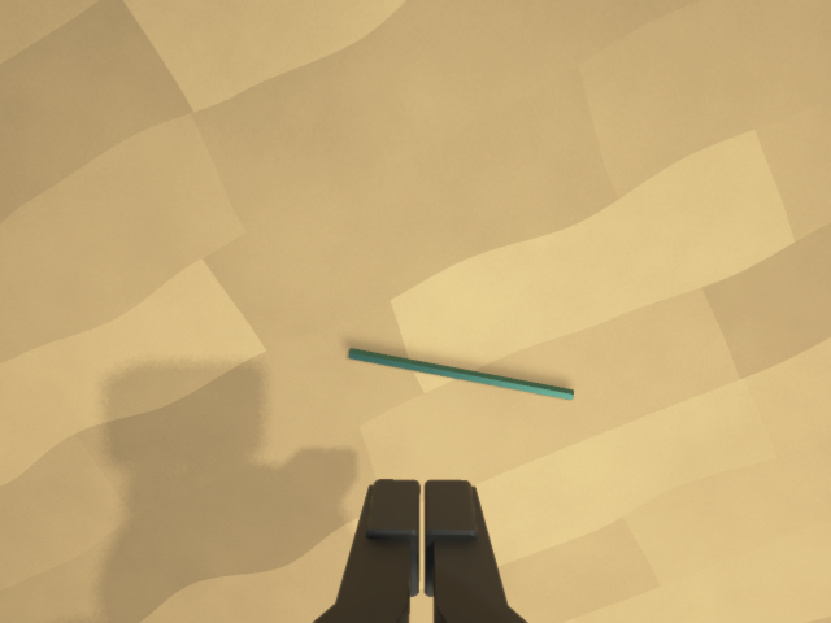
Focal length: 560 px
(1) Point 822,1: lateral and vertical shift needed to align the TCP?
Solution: Needs 101 mm right and 97 mm up to point at point 822,1.
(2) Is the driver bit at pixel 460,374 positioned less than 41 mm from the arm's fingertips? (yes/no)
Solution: No
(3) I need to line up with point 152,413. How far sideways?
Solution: Approximately 89 mm left.
